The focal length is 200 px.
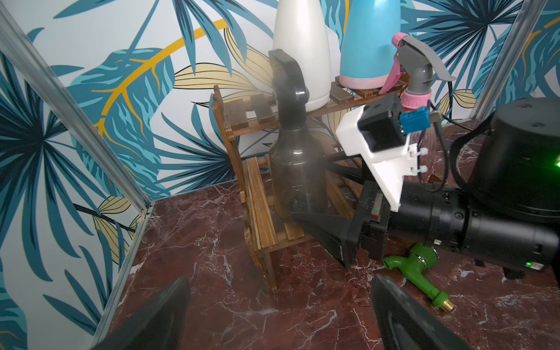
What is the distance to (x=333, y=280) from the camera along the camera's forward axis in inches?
14.60

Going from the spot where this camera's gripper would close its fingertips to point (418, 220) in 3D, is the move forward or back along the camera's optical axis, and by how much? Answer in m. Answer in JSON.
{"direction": "forward", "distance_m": 0.087}

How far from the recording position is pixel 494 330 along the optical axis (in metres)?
0.292

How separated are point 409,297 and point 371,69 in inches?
11.67

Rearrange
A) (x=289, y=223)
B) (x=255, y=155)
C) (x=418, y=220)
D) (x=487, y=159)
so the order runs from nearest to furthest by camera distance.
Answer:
(x=487, y=159), (x=418, y=220), (x=289, y=223), (x=255, y=155)

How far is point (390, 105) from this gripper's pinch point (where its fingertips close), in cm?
14.1

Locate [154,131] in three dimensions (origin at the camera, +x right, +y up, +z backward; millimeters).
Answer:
(-331, 106, -518)

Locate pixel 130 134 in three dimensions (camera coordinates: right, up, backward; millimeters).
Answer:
(-390, 97, -510)

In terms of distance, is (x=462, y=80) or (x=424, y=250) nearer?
(x=424, y=250)

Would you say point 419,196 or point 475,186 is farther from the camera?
point 419,196

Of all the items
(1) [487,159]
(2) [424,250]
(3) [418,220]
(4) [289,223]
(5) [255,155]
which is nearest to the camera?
(1) [487,159]

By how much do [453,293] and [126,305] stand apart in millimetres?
604

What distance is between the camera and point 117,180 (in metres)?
0.543

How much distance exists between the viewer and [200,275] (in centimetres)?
41.3

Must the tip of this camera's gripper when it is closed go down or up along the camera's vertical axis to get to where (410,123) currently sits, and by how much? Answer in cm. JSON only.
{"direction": "up", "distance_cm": 8.8}

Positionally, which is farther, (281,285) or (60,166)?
(60,166)

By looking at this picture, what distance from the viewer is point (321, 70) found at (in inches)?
9.95

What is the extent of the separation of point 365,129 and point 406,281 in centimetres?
33.4

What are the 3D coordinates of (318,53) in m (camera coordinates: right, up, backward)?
(0.047, 0.140, -0.242)

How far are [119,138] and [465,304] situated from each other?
79.8 cm

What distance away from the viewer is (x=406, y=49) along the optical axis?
235mm

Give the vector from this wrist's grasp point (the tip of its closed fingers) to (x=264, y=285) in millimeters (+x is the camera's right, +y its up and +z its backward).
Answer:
(-30, -153, -285)

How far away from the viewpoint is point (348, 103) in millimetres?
300

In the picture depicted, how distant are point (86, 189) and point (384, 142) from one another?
2.026 feet

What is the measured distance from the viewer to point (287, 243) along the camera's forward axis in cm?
28.1

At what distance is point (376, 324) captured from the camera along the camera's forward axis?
314 millimetres

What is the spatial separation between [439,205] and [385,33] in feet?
0.730
